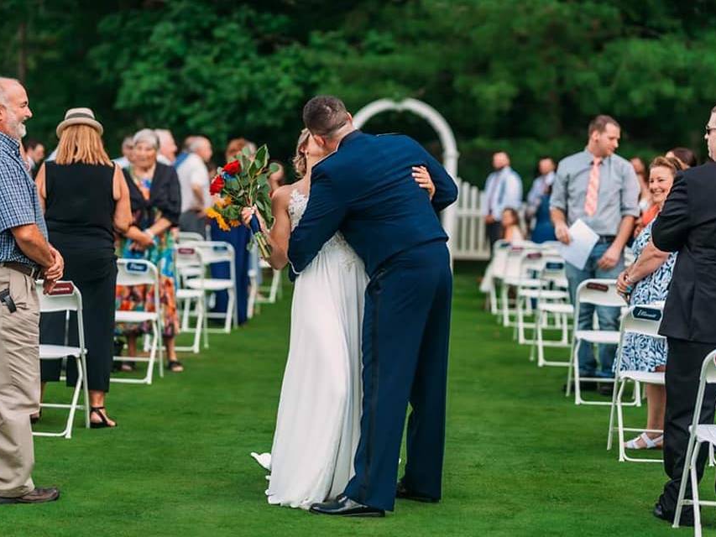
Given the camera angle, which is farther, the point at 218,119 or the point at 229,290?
the point at 218,119

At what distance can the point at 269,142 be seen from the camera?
30.5 m

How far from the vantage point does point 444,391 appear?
25.7ft

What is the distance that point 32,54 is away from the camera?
119ft

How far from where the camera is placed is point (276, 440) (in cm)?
783

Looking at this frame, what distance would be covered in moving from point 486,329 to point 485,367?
362cm

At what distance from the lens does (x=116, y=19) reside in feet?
96.7

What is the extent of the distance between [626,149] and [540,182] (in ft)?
11.7

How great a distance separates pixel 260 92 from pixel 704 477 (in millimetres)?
19681

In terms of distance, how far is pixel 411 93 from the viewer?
27.6 m

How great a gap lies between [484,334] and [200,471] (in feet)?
29.3

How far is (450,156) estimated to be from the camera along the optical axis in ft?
82.5

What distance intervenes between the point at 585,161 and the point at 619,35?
14.3 m

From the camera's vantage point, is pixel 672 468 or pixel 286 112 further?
pixel 286 112

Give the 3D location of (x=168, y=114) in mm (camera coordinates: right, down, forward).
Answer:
(-3417, -2775, 28346)

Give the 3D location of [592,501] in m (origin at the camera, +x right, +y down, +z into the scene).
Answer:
(1.22, 1.21, 8.20)

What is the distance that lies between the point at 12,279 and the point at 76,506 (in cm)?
116

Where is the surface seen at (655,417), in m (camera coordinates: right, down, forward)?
(1.89, 0.95, 10.02)

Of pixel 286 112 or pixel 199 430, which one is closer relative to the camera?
pixel 199 430

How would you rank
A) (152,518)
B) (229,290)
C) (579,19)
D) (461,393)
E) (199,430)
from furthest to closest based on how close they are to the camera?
(579,19), (229,290), (461,393), (199,430), (152,518)

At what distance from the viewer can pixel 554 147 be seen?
87.7 feet

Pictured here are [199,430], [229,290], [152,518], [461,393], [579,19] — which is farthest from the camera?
[579,19]

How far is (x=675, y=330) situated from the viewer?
7.47 m
